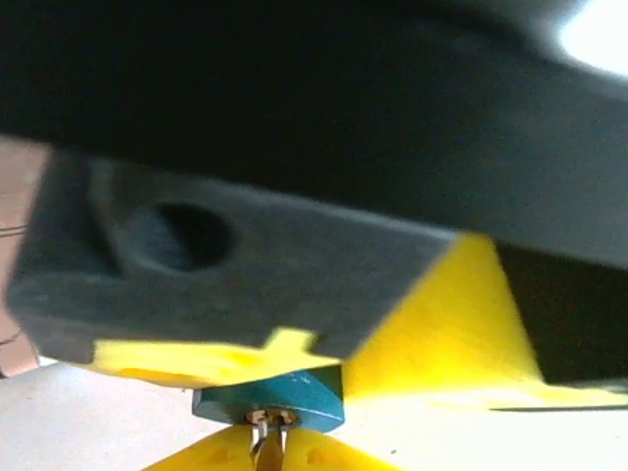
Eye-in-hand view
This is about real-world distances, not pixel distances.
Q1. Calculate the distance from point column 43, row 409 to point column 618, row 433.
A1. 151 millimeters

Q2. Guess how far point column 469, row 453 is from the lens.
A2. 139 millimeters

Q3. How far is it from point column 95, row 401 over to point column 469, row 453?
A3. 100 millimeters

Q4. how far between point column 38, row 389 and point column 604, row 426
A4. 151 millimeters

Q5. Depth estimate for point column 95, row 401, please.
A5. 148 millimeters

